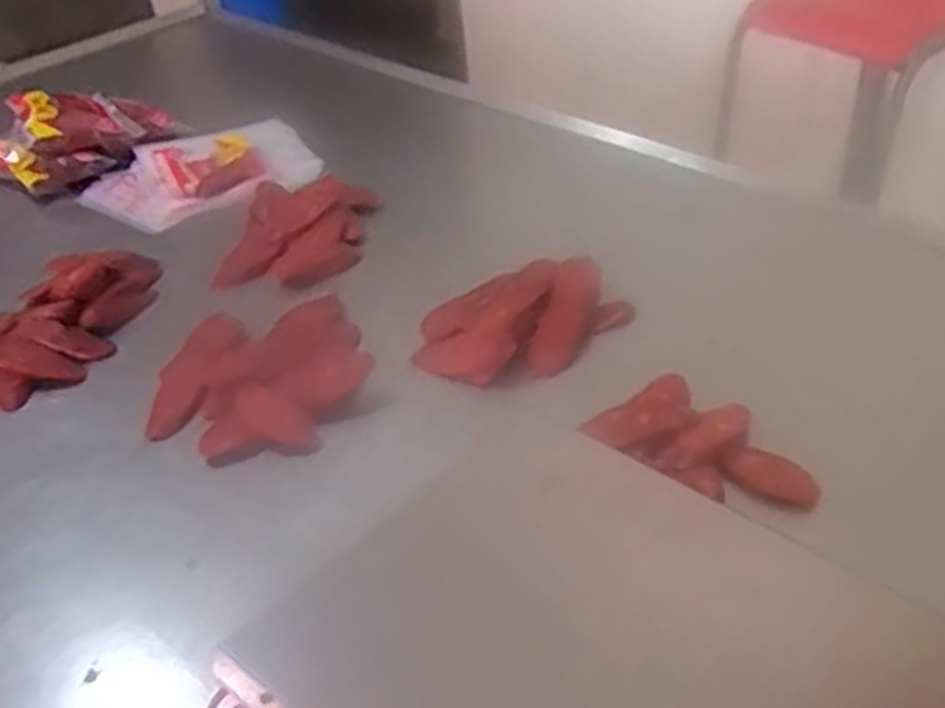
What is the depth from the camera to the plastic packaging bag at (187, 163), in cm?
112.9
